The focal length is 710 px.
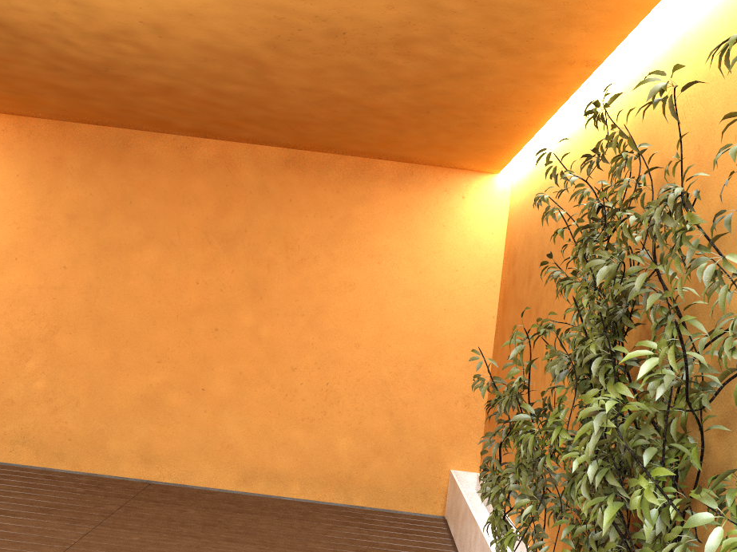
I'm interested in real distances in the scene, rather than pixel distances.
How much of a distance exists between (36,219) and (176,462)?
2441 mm

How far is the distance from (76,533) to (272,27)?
340cm

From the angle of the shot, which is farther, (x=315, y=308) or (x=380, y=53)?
(x=315, y=308)

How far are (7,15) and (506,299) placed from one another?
157 inches

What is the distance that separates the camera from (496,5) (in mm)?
2957

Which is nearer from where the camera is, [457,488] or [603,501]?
[603,501]

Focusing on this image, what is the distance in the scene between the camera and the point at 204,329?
615 centimetres

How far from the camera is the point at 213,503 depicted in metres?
5.59

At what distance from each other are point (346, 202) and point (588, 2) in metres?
3.56

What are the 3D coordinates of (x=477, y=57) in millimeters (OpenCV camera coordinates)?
(551, -1101, 3567)

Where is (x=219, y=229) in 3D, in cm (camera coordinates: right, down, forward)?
(-130, -41, 619)

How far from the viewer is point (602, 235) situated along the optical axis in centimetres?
243

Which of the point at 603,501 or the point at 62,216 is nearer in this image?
the point at 603,501

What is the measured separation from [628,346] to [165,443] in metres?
4.37

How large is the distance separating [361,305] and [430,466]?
150 cm

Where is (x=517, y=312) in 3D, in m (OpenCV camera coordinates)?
(1.12, 0.27, 5.33)

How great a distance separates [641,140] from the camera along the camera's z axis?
123 inches

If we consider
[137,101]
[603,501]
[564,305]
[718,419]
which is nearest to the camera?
[603,501]

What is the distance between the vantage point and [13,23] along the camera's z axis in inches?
154

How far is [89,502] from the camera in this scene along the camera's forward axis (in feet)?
17.3

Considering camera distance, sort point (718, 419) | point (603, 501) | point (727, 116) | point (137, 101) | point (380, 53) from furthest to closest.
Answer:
point (137, 101), point (380, 53), point (718, 419), point (727, 116), point (603, 501)

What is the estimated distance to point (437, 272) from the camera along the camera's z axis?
617cm

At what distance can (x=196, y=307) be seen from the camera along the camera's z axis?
6159 mm
